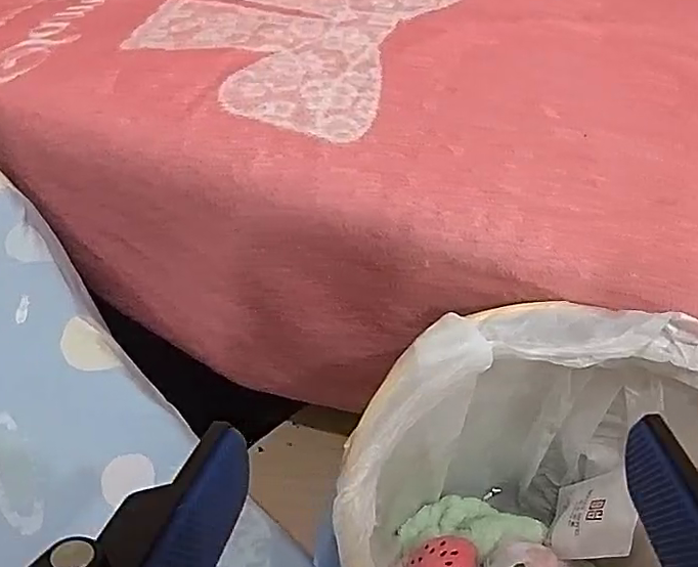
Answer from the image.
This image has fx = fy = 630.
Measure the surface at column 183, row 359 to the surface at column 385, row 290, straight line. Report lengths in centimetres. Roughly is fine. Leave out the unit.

25

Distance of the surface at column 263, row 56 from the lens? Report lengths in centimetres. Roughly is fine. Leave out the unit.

43

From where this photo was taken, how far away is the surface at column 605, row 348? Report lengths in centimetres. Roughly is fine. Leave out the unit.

31

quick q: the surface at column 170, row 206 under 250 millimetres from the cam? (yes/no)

No.

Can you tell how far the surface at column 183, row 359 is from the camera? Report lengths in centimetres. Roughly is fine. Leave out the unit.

56

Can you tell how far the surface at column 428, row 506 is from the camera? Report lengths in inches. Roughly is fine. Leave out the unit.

18

